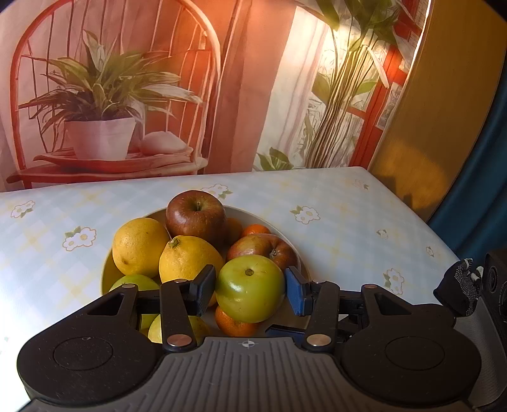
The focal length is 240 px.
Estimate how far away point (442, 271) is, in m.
0.247
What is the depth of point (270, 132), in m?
0.457
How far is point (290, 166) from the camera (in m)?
0.531
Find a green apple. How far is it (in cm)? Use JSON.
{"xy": [249, 293], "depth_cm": 11.8}
